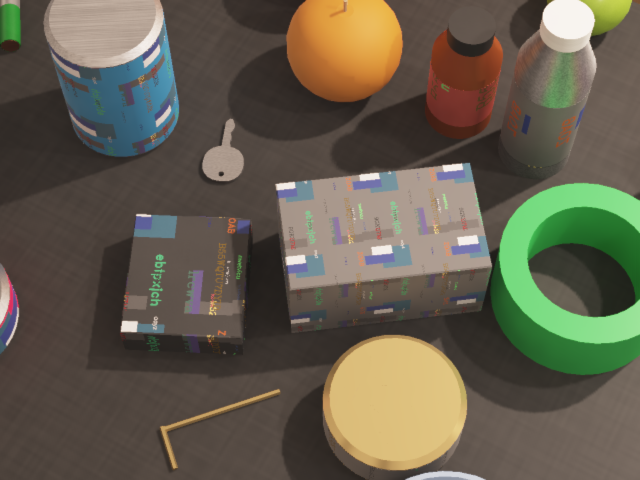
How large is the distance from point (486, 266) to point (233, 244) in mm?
161

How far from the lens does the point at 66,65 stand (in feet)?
2.608

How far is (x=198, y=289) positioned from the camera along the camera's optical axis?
80.2 cm

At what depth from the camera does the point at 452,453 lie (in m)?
0.772

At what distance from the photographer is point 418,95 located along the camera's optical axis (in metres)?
0.904

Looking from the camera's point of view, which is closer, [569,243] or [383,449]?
[383,449]

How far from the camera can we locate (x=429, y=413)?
75.5 centimetres

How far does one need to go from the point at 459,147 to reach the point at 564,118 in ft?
0.313

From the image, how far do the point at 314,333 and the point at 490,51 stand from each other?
0.211m

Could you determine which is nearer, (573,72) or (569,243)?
(573,72)

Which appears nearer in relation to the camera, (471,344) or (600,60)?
(471,344)

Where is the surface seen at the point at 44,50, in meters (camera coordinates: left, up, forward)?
(0.196, 0.135, 0.923)

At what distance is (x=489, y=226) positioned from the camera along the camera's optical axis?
2.802ft

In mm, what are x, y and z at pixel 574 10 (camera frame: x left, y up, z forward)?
(-149, 135, 761)

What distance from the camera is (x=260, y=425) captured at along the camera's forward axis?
0.788m

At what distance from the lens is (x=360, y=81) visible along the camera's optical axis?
855 millimetres

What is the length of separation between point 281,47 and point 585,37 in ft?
0.818
